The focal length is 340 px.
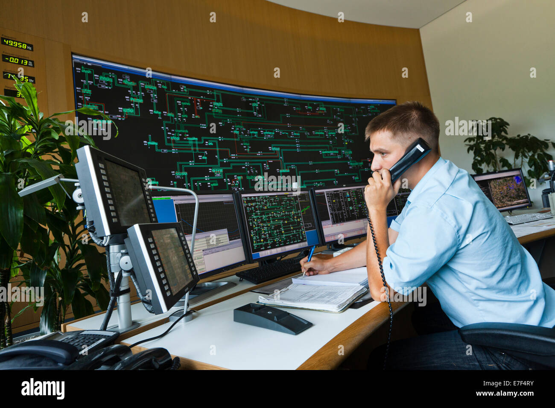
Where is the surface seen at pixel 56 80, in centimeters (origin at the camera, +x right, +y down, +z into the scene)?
(-147, -82, 227)

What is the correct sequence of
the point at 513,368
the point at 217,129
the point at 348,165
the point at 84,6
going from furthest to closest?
the point at 348,165 > the point at 217,129 > the point at 84,6 > the point at 513,368

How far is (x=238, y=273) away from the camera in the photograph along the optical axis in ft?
5.49

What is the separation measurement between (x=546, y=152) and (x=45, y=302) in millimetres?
4908

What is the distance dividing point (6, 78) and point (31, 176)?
41.4 inches

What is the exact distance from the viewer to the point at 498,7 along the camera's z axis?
4.29 metres

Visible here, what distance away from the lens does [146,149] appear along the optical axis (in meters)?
2.61

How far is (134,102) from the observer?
260 centimetres

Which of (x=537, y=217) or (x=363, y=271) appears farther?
(x=537, y=217)

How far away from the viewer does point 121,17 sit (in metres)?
2.68

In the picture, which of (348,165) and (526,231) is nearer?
(526,231)

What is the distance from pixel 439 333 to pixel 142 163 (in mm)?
2250

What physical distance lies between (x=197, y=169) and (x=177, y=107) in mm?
538

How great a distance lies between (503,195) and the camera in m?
2.96

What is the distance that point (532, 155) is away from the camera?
387 cm

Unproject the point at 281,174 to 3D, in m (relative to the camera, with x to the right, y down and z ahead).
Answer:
(0.05, -0.31, 3.52)

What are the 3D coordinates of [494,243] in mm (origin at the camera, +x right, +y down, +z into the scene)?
(653, 118, 1029)

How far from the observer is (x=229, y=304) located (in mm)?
1278

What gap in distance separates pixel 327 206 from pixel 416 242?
113 cm

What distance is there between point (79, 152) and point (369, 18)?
469 centimetres

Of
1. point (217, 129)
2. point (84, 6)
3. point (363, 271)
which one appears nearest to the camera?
point (363, 271)

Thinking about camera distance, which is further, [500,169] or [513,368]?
[500,169]

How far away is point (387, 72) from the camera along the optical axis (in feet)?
15.0
